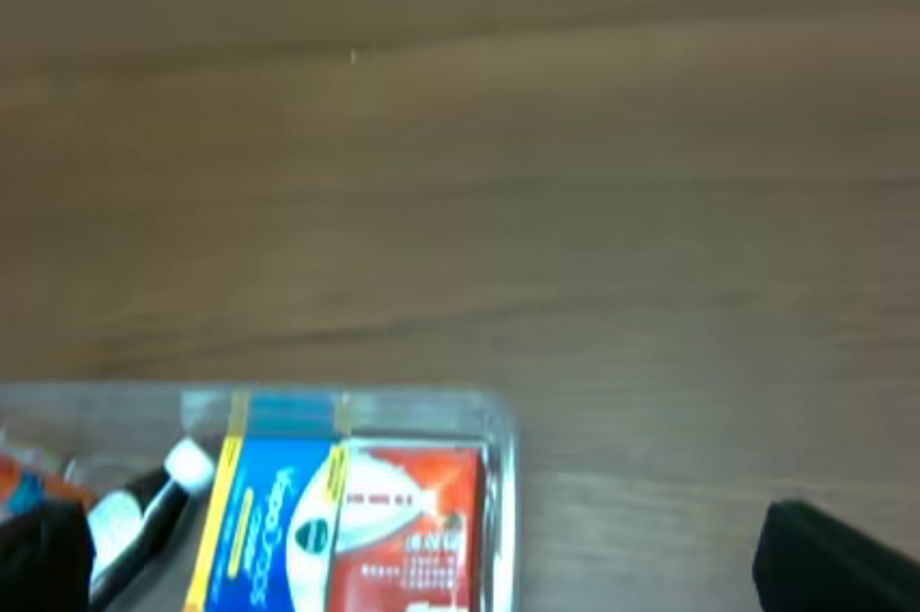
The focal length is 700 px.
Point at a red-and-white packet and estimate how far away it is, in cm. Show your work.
Pixel: (408, 550)
Endpoints: (337, 546), (479, 551)
Size in pixels = sqrt((479 - 337)^2 + (551 - 546)^2) = 142 px
Physical size ≈ 7.0 cm
Distance from the camera = focal length * physical size / size in pixels = 700 * 7.0 / 142 = 34.5 cm
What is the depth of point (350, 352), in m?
0.478
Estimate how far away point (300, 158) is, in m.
0.574
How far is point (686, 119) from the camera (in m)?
0.516
